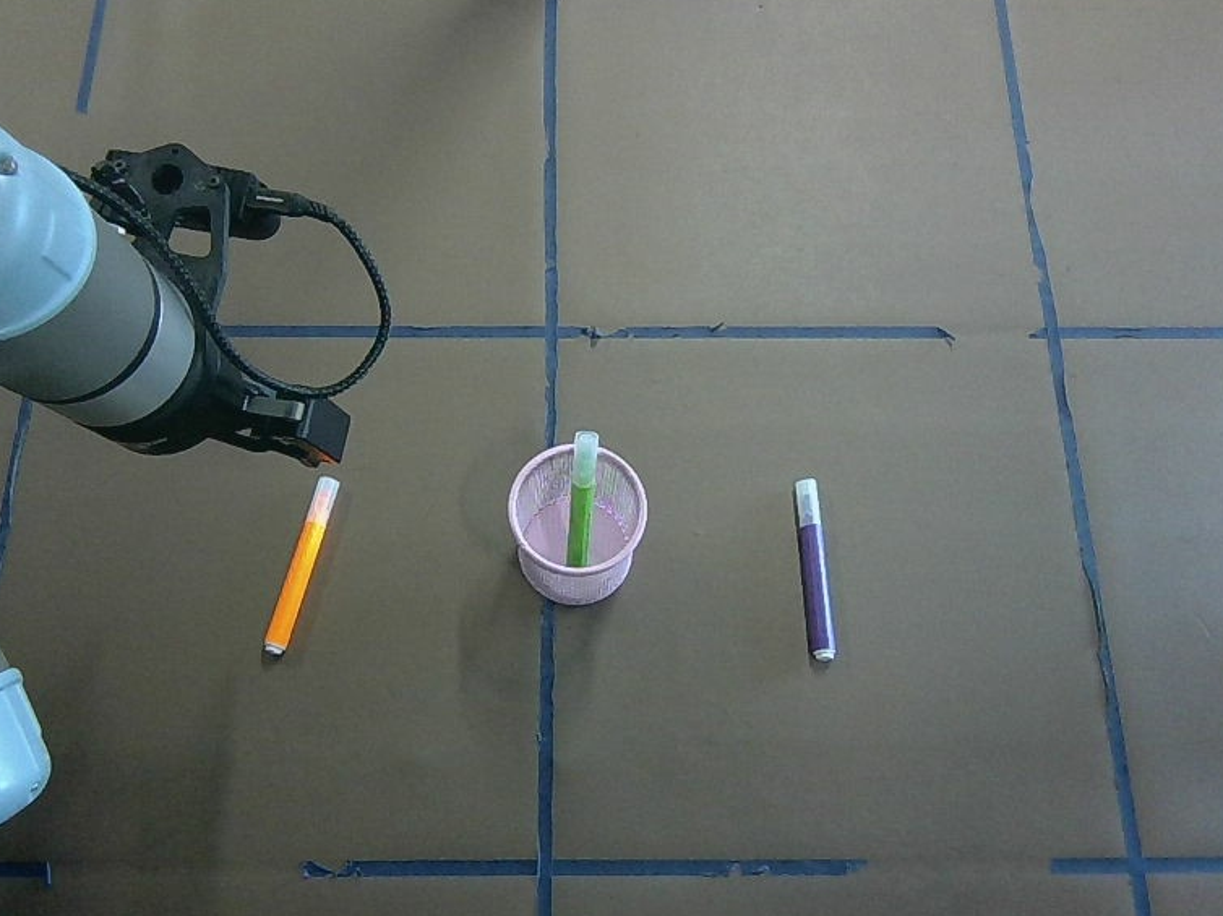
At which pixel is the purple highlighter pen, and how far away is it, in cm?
(808, 493), 85.2 cm
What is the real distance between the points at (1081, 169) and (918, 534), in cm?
36.4
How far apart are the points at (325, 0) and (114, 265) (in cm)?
69.3
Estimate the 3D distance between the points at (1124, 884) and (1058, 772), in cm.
8.0
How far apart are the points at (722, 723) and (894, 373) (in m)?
0.31
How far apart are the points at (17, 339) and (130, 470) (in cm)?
49.0
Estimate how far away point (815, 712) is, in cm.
79.1
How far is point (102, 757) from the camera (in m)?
0.78
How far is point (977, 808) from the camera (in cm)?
77.3
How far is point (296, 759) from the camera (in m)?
0.78
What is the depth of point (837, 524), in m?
0.84
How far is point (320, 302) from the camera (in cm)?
90.3
